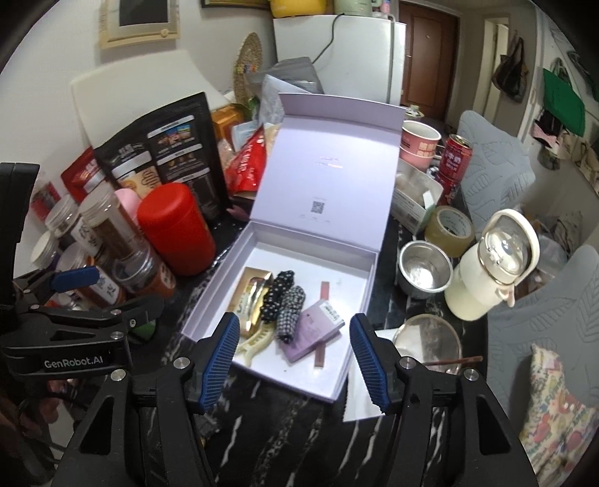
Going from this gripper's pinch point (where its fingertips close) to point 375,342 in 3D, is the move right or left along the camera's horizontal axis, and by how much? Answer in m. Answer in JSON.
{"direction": "right", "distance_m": 0.034}

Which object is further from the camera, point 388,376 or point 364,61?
point 364,61

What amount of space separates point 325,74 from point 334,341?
0.929 metres

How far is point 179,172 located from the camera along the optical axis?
1.162 ft

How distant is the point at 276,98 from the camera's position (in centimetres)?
43.0

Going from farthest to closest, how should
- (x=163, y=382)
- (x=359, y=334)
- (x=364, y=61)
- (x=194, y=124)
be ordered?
(x=364, y=61), (x=194, y=124), (x=359, y=334), (x=163, y=382)

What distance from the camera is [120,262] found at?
27.4 cm

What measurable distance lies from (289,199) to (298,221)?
0.041 metres

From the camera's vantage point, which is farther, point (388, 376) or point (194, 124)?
point (194, 124)

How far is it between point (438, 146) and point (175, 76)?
0.776 meters

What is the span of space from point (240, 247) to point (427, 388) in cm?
35.1

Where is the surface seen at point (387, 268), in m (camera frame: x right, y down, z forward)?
(0.162, 0.023, 0.382)

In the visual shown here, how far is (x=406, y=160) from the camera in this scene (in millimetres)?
390

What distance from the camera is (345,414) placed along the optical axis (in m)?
0.242

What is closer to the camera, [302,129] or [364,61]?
[302,129]

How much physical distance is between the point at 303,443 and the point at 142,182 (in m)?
0.488

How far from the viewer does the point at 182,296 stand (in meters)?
0.375

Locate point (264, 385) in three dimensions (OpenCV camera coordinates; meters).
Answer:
(-0.043, 0.181, 0.283)

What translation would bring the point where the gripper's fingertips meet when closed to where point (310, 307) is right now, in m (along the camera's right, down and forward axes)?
(0.022, 0.037, 0.192)

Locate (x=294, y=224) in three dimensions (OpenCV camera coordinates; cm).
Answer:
(-0.1, -4.9, 36.8)

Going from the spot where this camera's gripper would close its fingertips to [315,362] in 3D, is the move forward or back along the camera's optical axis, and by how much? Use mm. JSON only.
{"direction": "forward", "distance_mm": 162}

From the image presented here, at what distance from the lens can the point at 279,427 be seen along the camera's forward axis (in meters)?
0.245

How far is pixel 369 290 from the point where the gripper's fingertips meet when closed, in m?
0.202

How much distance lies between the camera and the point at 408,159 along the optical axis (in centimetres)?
38.7

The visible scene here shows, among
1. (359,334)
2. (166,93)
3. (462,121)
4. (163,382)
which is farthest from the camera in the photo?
(462,121)

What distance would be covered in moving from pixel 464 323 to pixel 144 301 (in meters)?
0.434

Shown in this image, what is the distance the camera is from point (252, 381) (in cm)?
28.7
